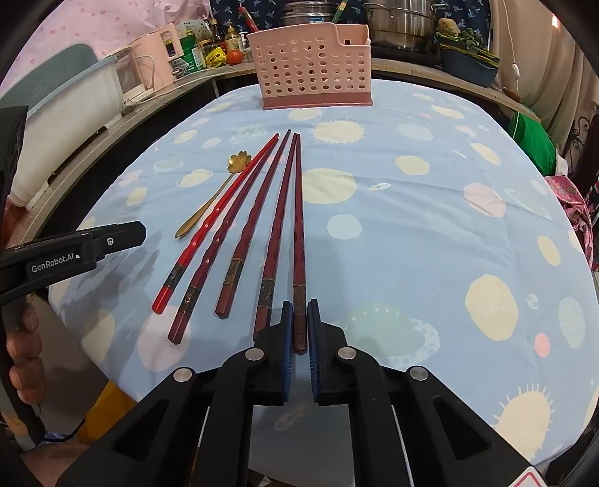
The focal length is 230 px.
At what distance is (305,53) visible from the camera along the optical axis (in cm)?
24.8

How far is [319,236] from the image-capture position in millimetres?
159

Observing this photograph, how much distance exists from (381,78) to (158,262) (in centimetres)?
70.3

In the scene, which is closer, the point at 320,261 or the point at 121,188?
the point at 320,261

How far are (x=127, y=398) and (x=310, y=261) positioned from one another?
0.163 metres

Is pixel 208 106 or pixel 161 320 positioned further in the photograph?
pixel 208 106

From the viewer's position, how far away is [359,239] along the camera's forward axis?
154mm

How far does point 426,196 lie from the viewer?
17.0cm

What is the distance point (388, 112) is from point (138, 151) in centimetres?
64.4

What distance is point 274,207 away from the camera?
18.2 centimetres

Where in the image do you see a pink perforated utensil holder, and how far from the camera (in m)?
(312, 67), 0.267 m

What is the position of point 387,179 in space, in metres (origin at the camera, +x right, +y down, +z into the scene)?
(0.076, -0.064, 0.187)

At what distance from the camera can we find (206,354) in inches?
4.63

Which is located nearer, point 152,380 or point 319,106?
point 152,380

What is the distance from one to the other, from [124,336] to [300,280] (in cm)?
14.0

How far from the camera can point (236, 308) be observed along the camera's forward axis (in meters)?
0.134

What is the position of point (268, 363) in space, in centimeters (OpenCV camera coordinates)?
(-1.1, 4.0, 7.5)

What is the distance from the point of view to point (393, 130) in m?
0.243
